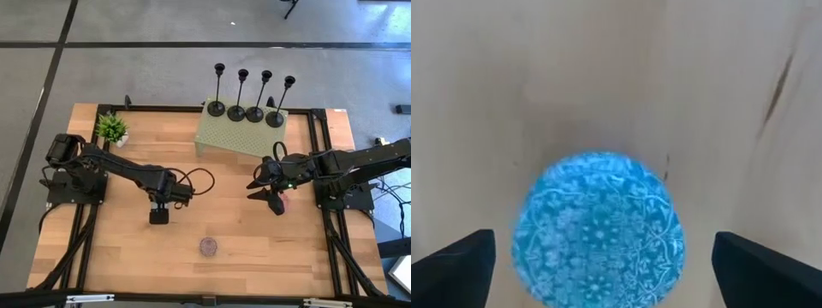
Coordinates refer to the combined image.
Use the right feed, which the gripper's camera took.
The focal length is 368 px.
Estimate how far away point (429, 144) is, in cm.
15.5
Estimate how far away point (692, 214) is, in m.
0.163
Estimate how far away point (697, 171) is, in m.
0.155
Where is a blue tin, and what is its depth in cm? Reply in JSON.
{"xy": [599, 234], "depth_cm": 10.8}
